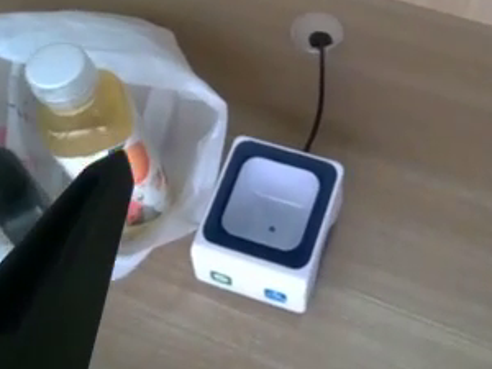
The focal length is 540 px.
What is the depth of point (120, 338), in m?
0.428
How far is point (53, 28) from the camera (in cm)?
46.1
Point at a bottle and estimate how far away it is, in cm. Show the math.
Position in the image: (89, 113)
Edge pixels: (54, 155), (138, 117)
Apparent size = √((138 − 54)² + (155 − 117)²) = 92 px
Real size ≈ 6.1 cm
Distance from the camera = focal length × real size / apparent size = 540 × 6.1 / 92 = 35.8 cm
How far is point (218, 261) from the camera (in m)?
0.409
